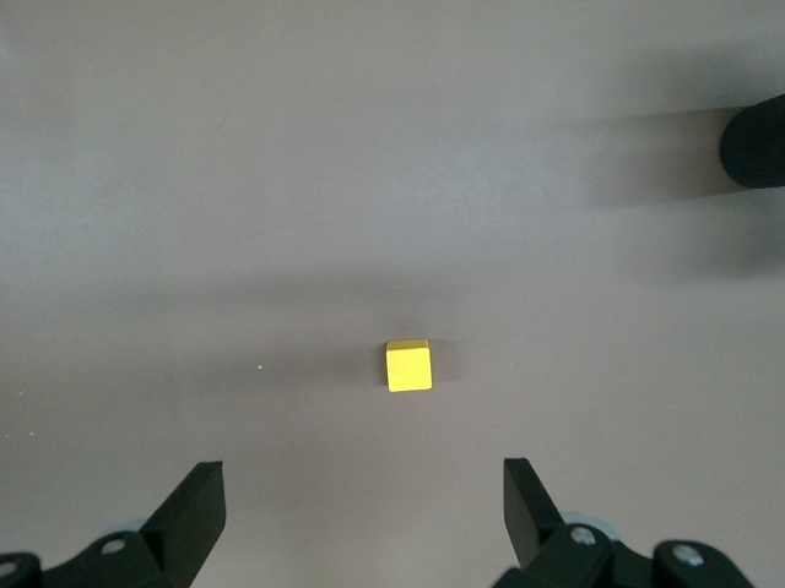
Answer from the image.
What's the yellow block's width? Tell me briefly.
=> 5 centimetres
